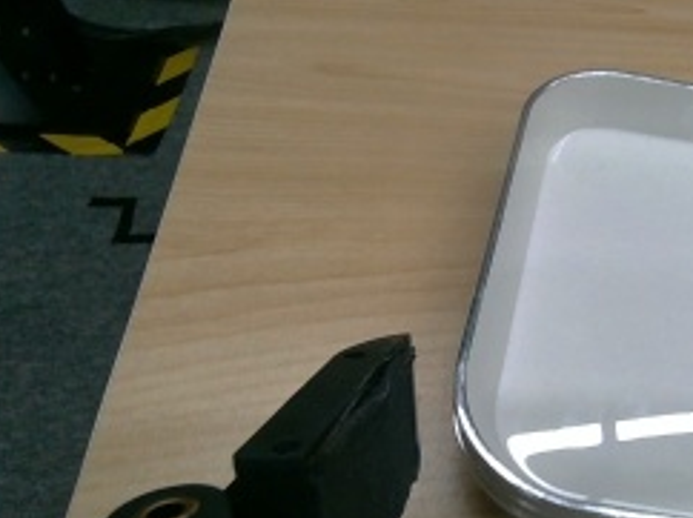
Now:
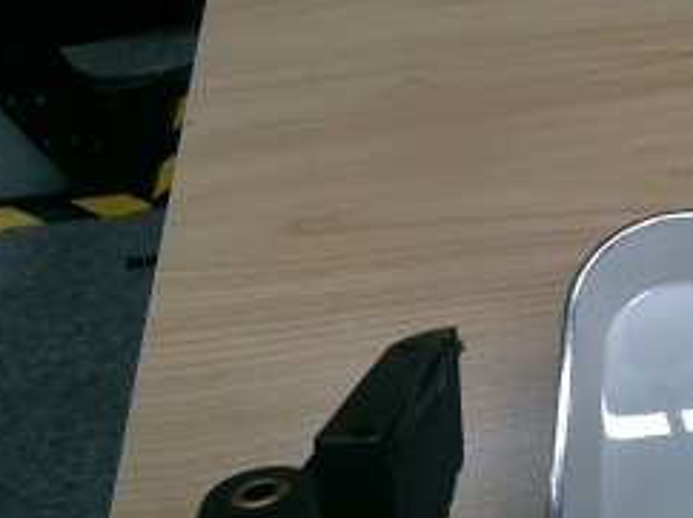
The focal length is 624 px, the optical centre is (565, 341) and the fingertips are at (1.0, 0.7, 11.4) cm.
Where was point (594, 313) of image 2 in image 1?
[536, 143]
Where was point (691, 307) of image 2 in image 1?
[610, 151]
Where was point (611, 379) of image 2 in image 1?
[547, 196]
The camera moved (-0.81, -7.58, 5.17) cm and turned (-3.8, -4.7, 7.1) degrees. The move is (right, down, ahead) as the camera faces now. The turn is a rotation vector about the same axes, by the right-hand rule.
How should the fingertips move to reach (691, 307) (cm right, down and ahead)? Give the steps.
Same point in image 1: (610, 151)
Lens distortion: small
Without the rotation = (610, 151) rotated by (3.8, 4.7, -7.1) degrees = (636, 96)
Shift in y = 96 - 307 = -211 px
Pixels from centre = 96 - 341 = -245 px
Depth = (focal length * move down - pixels from centre * move ahead) / shift = (624 * (-7.58) - (-245) * 5.17) / (-211) = (-4729.92 - (-1266.65)) / (-211) = -3463.27 / (-211) = 16.4 cm
Right of the camera = (x - centre x) * depth / focal length = (691 - 565) * 16.4 / 624 = 3.3 cm
Down from the camera = (y - centre y) * depth / focal length = (307 - 341) * 16.4 / 624 = -0.9 cm
Offset = (right, down, depth) - fingertips = (3.3, -0.9, 16.4) - (1.0, 0.7, 11.4) = (2.3, -1.6, 5.0) cm
Between the fingers? no
